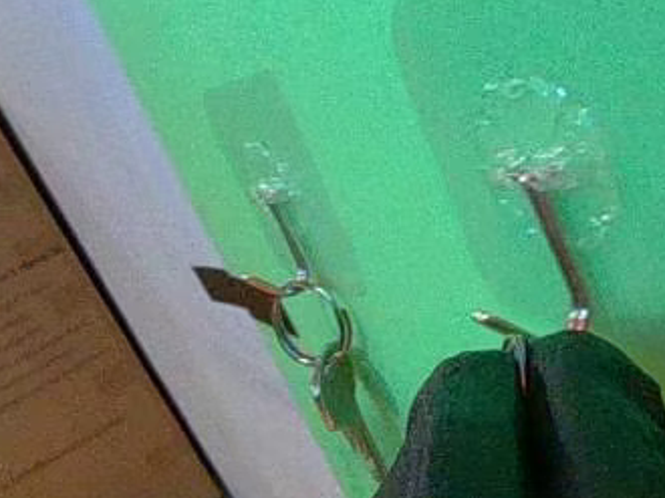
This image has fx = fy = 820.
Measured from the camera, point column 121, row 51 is 257 millimetres away.
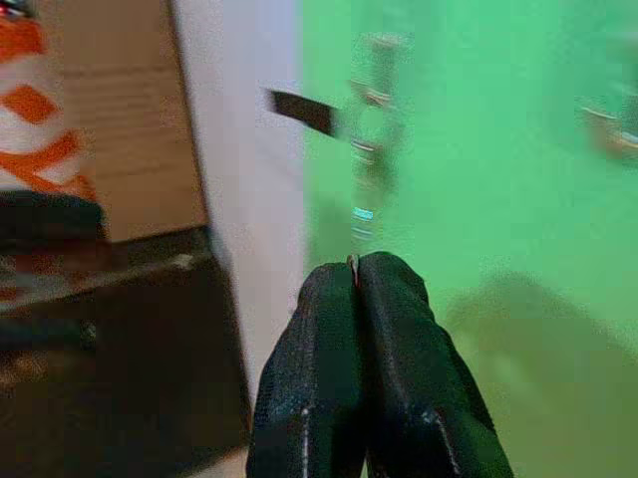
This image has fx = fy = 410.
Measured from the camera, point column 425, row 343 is 65 millimetres away.
